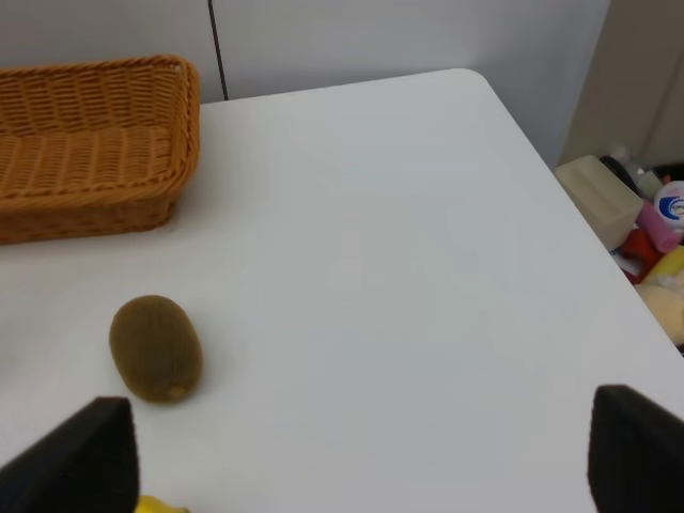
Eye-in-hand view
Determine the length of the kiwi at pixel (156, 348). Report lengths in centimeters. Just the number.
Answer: 7.1
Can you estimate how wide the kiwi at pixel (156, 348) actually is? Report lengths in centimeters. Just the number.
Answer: 5.1
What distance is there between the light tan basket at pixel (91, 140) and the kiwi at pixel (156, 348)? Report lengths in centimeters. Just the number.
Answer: 27.2
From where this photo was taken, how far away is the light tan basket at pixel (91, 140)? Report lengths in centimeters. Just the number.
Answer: 58.4
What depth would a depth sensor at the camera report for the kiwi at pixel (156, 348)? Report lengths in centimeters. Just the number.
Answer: 39.4
